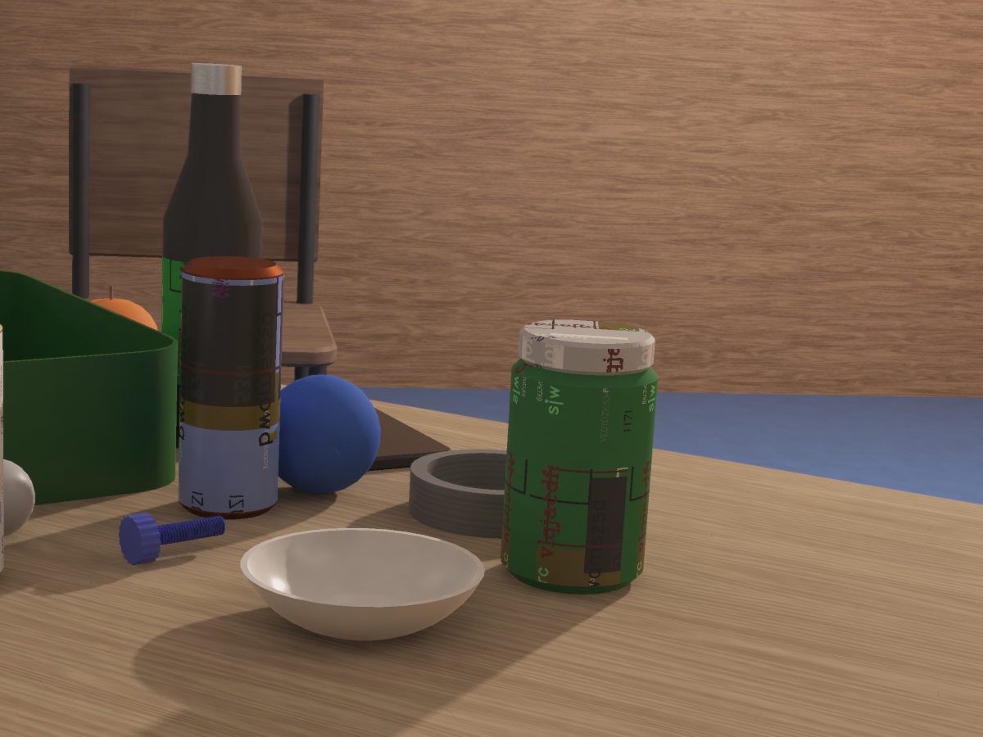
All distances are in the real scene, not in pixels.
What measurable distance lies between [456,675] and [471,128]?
3.676m

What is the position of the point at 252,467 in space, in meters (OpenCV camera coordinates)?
(-0.126, 0.052, 0.883)

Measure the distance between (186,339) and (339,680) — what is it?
257 millimetres

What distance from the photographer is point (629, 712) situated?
667 mm

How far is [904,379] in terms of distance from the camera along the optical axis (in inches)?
182.57

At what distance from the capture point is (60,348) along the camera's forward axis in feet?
3.598

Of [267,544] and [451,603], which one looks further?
[267,544]

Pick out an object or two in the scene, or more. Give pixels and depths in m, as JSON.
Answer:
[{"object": "bowl", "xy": [361, 581], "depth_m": 0.784}, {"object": "jar", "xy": [579, 455], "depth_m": 0.782}]

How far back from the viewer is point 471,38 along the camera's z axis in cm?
424.7

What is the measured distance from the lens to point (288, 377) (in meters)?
4.354

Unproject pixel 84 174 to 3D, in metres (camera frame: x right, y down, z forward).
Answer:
(-0.680, -0.324, 2.802)

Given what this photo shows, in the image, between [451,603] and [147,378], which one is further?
[147,378]

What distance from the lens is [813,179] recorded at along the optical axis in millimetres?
4473

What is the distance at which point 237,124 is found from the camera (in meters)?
1.004

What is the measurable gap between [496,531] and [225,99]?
31.5cm

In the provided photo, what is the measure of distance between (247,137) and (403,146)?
4.773ft

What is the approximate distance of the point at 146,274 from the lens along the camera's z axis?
13.905 feet

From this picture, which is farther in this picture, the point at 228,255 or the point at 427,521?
the point at 228,255
